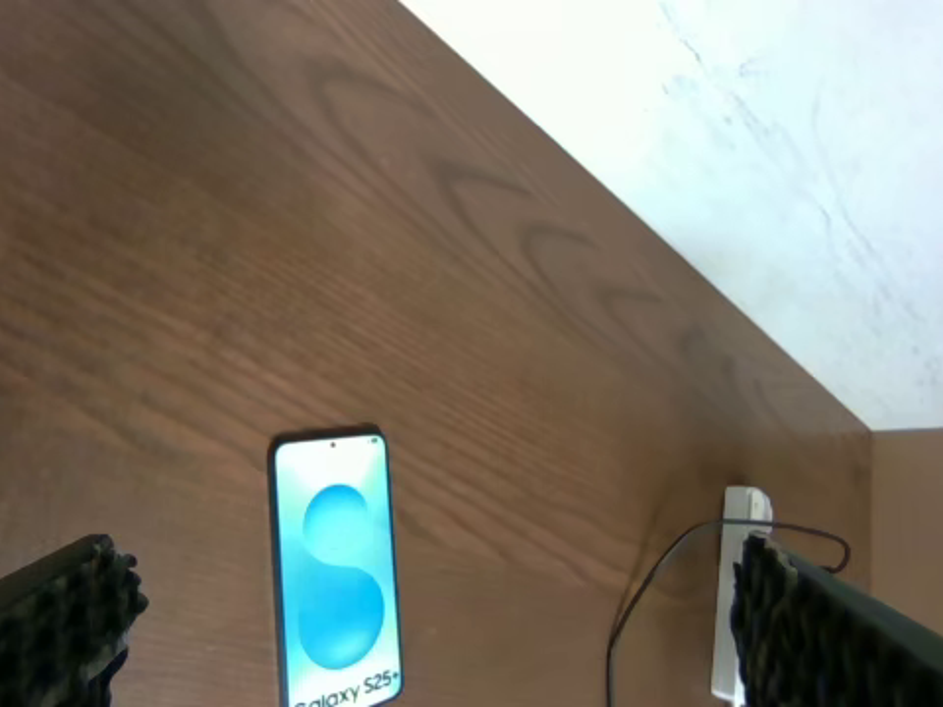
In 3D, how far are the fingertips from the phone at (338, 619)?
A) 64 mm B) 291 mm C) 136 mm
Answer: B
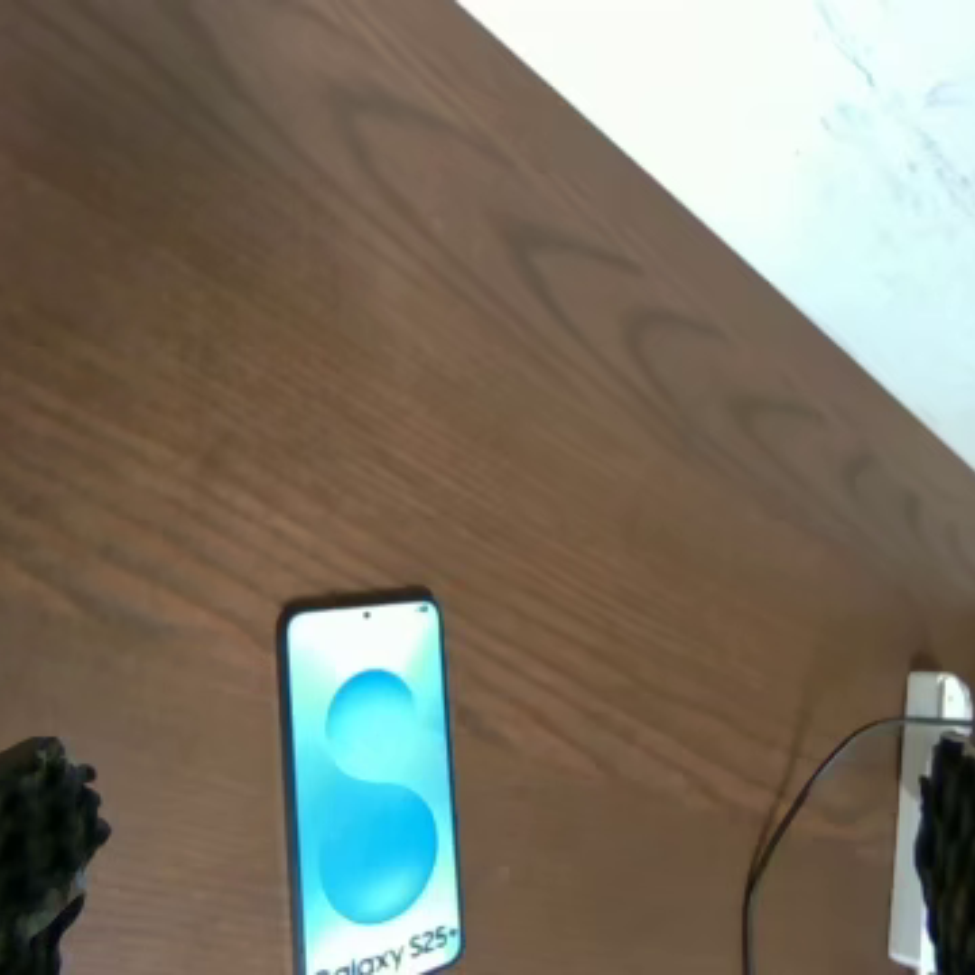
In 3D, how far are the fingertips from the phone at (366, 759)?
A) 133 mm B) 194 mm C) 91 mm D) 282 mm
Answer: D
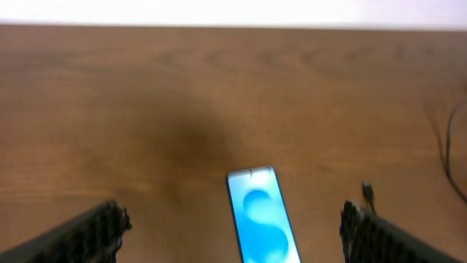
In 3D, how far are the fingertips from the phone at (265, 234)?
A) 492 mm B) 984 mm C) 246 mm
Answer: C
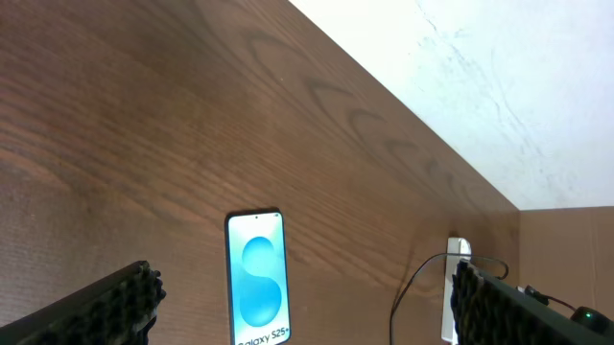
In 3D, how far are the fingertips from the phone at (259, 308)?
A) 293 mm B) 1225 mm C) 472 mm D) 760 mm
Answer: A
